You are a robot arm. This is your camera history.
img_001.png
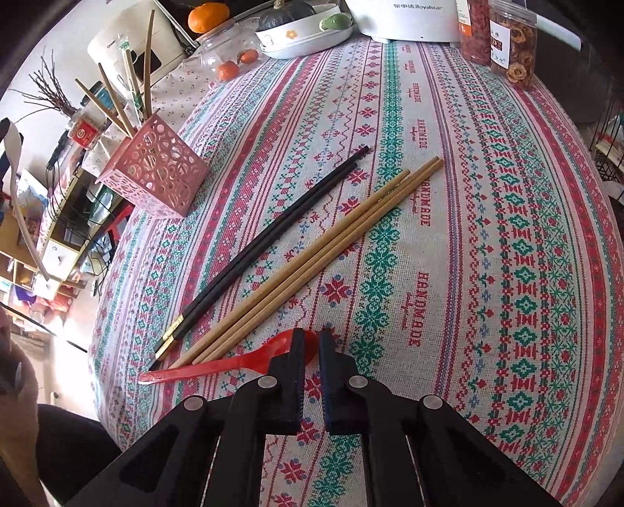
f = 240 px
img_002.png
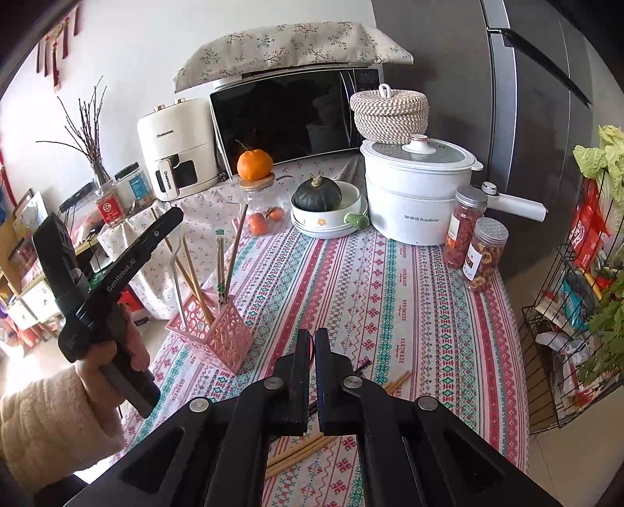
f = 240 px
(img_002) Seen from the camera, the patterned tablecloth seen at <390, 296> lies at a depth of 37.8 centimeters.
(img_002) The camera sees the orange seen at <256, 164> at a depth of 46.5 centimeters.
